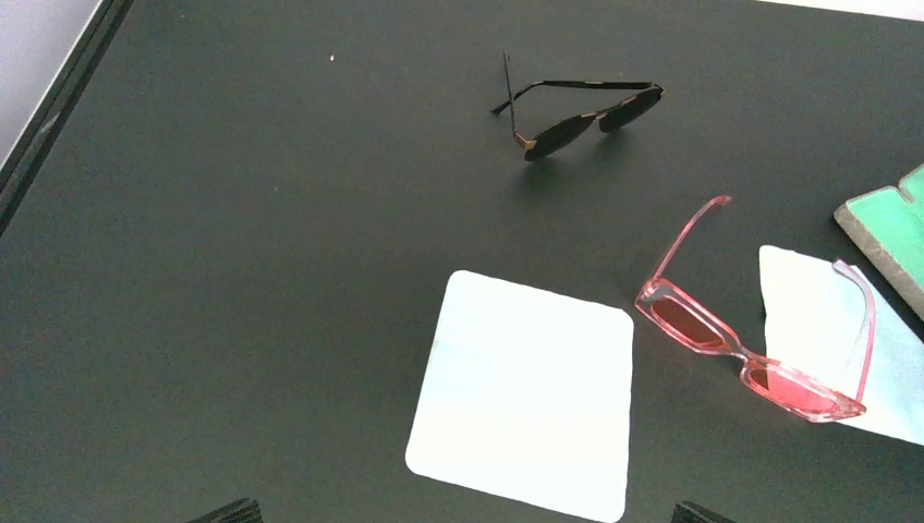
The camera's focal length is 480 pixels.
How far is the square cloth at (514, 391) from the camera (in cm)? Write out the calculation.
Physical size ≈ 13.5 cm
Opposite edges: (426, 369), (629, 420)
Size in pixels = √((629 − 426)² + (420 − 369)²) = 209 px
Distance = focal length × physical size ÷ size in pixels = 480 × 13.5 ÷ 209 = 31.0 cm
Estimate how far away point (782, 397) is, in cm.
31.4
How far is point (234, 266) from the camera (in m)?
0.324
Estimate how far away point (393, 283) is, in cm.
33.1
